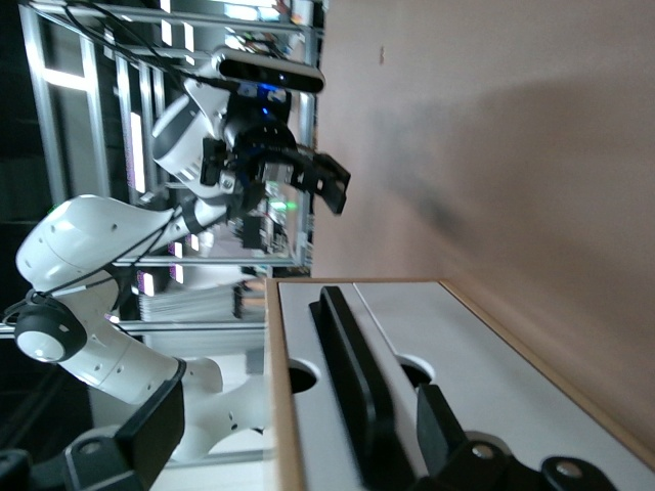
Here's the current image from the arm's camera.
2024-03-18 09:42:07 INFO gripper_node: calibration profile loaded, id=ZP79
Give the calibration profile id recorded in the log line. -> The calibration profile id is ZP79.
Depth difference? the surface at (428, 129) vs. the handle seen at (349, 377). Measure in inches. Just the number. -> 10.4
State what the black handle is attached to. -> The black handle is on a white panel with wood-coloured edges.
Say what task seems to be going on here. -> The robot seems to be reaching toward the black handle on the white panel, perhaps to pull it open.
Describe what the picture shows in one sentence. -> A white robot arm with a black gripper is seen beside a white panel with wood-coloured edges, a black handle and round holes, with black gripper parts at the bottom of the view and a metal frame behind.
